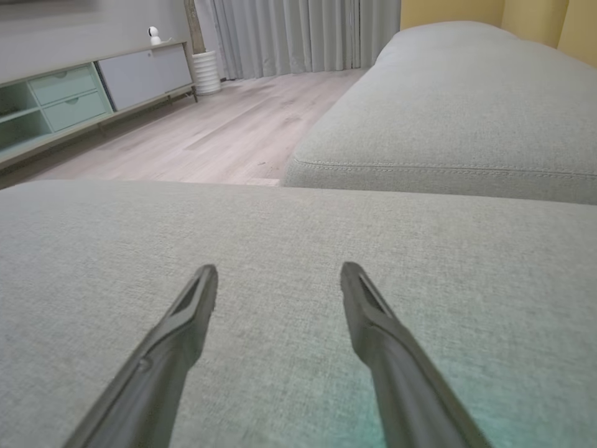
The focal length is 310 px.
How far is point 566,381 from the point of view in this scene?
0.356 feet

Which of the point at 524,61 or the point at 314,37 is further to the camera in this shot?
the point at 314,37

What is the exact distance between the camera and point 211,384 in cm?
11.6

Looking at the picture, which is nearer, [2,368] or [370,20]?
[2,368]

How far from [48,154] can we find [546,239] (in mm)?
2650

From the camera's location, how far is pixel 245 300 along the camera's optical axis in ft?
0.509

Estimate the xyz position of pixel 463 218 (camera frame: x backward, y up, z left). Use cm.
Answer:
(-21.8, 0.3, -11.2)

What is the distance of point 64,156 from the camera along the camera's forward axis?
192.6 centimetres

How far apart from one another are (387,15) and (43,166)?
10.014 feet

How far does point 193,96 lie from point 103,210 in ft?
9.473

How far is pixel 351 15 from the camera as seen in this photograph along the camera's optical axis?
9.995 feet

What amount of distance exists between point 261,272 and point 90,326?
0.095m

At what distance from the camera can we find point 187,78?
2692mm

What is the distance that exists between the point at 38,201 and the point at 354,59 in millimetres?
3419

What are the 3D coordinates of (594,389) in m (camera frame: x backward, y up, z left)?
(-0.105, -0.057, -0.103)

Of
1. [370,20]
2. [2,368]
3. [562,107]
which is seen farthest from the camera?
[370,20]

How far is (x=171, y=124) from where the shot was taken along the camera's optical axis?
2253 mm

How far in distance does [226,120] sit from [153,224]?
2.021 m

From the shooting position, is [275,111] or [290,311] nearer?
[290,311]

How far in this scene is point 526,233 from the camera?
19.5 cm

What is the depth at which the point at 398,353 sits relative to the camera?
0.070m

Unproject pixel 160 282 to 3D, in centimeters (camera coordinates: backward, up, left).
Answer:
(-17.4, -3.4, 8.2)

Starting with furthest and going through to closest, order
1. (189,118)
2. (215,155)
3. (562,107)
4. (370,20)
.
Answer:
(370,20), (189,118), (215,155), (562,107)
